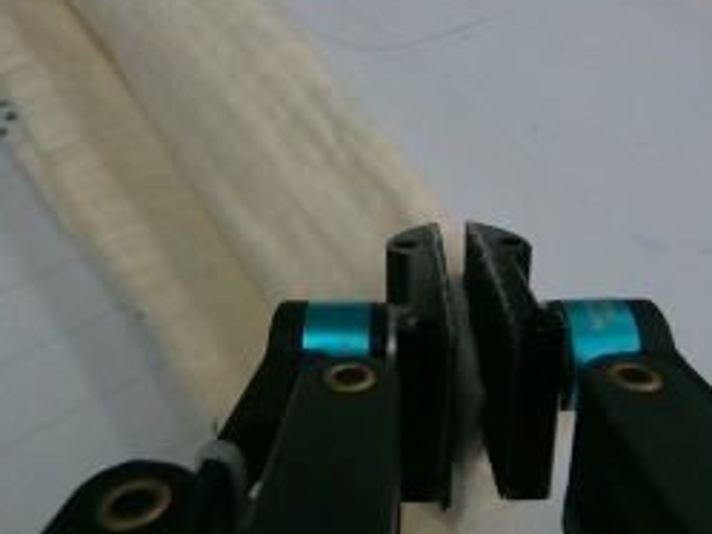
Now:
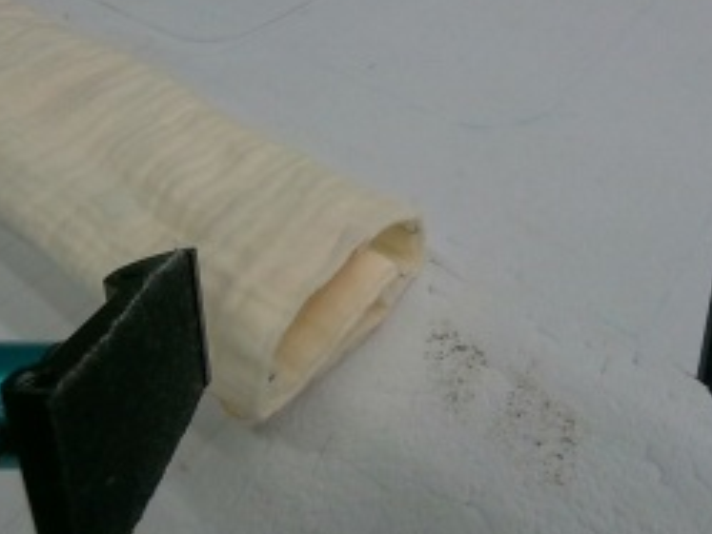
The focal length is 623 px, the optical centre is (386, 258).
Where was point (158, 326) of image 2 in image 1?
on the gripper
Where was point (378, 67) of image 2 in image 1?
[543, 130]
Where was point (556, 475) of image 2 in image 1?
out of view
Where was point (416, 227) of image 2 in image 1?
hidden
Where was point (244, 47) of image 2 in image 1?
[391, 65]
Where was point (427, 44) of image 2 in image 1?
[603, 114]
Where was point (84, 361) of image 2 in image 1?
on the gripper
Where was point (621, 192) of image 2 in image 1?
out of view
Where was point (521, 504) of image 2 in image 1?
out of view
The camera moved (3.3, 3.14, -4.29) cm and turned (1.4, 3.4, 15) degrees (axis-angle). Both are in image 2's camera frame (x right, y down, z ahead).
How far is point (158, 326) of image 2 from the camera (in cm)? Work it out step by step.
In image 1: it moves with the camera, so can't triangulate
Estimated depth ≈ 8.5 cm
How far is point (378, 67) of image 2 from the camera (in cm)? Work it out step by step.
In image 1: (543, 130)
Lens distortion: small
Without the rotation = (543, 130) rotated by (-1.4, -3.4, -15) degrees = (468, 116)
Disparity in x = 468 - 378 = 90 px
Pixels from centre = 468 - 386 = 82 px
Depth = (focal length × move right - pixels from centre × move ahead) / disparity = (623 × 3.3 - 82 × (-4.29)) / 90 = (2055.9 - (-351.78)) / 90 = 2407.68 / 90 = 26.8 cm
